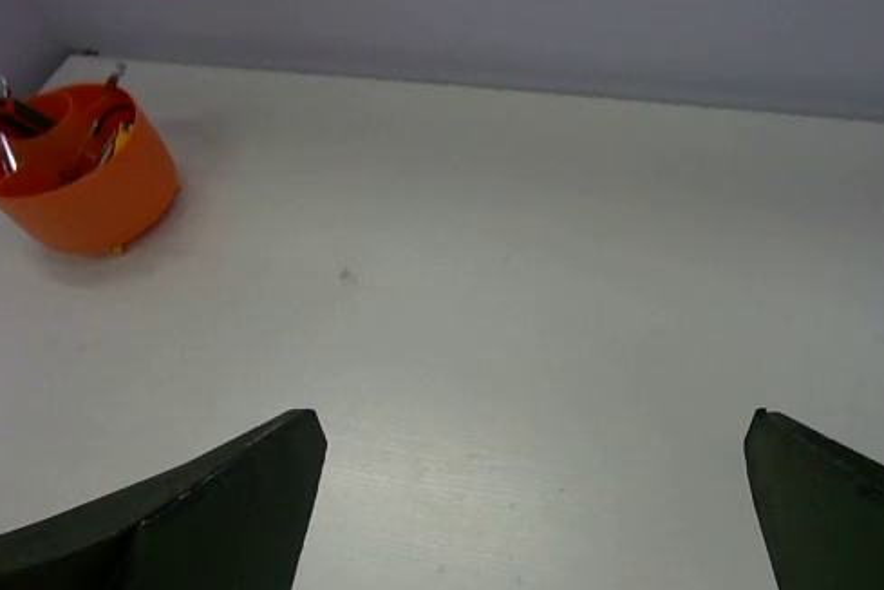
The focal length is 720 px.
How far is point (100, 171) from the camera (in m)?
0.597
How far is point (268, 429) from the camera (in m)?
0.127
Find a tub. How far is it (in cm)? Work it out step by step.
Position in the image: (82, 183)
Edge pixels: (18, 223), (145, 116)
Span in the image = √((145 − 18)² + (223 − 116)²) = 166 px
Actual span ≈ 14.1 cm
Distance from the camera = focal length × actual span ÷ span in the image = 720 × 14.1 ÷ 166 = 61.2 cm
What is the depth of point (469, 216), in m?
0.642
